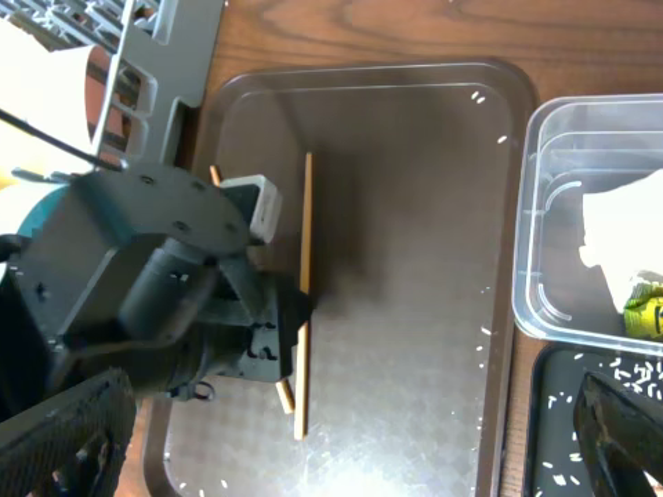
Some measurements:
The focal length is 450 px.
Seen from the camera, point (377, 66) lies at a depth of thirty-nine centimetres.
In terms of distance to the camera, between point (126, 298) and point (638, 468) the larger belongs to point (126, 298).
Relative to the camera, point (484, 47) sits at a depth of thirty-six centimetres.
Of point (278, 403) and point (207, 104), the one nearer the lens is point (278, 403).
The depth of point (558, 271) is thirty-one centimetres.
The real-world distance between point (484, 47) and point (558, 271) is approximately nineteen centimetres.
